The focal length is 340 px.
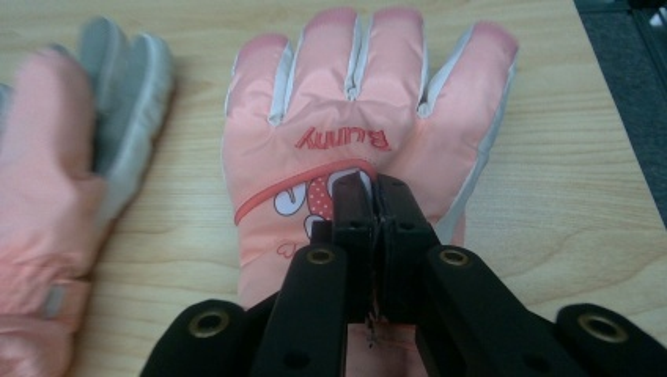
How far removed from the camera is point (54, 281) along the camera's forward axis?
144mm

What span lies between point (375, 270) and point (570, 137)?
0.480 feet

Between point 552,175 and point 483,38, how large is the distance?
0.247 ft

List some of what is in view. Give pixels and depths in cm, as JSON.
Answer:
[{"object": "pink glove", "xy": [370, 148], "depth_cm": 12.7}]

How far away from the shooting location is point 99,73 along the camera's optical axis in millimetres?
184

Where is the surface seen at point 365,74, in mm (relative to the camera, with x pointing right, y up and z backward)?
(13, 46, -138)

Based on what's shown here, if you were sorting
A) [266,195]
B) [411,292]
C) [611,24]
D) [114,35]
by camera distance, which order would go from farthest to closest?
[611,24]
[114,35]
[266,195]
[411,292]

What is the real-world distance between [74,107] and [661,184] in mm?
1022

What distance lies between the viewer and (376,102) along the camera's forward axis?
132mm

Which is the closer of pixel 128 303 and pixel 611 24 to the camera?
pixel 128 303

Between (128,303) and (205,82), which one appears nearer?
(128,303)

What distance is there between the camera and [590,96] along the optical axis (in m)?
0.181

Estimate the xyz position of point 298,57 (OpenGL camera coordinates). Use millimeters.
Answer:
(-16, 59, -155)

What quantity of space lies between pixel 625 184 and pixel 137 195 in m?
0.244

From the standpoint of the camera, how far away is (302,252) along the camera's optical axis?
7.4 centimetres

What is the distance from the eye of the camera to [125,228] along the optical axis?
0.176 m

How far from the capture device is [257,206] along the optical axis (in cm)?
13.2

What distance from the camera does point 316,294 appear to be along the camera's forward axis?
0.198 feet
